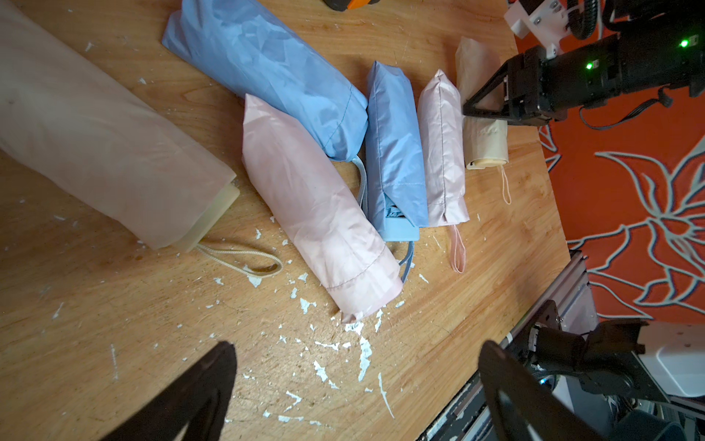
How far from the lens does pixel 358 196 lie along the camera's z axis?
0.861 feet

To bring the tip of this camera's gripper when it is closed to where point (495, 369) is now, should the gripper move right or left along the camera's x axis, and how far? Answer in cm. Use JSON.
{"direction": "right", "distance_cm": 4.7}

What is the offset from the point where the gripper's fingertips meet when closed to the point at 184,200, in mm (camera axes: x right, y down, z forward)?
(-103, -58, 52)

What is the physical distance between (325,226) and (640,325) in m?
0.442

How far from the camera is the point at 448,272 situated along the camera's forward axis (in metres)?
0.337

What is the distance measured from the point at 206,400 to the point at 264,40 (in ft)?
0.692

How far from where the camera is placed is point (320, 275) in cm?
21.6

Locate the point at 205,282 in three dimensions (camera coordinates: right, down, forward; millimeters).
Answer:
(-117, 50, 190)

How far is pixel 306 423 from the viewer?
8.56 inches

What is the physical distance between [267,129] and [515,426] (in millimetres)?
195

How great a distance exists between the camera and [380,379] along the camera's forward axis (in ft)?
0.859

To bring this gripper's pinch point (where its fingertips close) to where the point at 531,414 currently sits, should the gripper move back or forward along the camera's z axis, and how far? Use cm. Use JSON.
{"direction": "back", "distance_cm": 2.9}

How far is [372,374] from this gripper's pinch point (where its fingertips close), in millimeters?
195

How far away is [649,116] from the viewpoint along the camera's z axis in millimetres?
468

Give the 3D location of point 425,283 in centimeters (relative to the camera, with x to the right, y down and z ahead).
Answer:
(8.7, 8.2, 31.2)

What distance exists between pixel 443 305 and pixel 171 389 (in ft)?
1.019

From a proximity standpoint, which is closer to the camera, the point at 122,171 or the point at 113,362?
the point at 122,171

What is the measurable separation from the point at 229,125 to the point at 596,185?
72.8 centimetres

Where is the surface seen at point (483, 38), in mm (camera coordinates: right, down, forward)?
(236, -306, 460)

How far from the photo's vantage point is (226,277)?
198 millimetres

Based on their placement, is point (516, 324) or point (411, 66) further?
point (516, 324)

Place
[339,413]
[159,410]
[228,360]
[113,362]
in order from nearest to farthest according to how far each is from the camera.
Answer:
[159,410]
[228,360]
[113,362]
[339,413]

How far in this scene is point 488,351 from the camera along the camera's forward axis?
89 mm

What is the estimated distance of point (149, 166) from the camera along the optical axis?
0.463 ft

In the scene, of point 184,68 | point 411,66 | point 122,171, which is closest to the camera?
point 122,171

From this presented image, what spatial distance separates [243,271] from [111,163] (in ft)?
0.326

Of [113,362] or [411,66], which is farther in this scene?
[411,66]
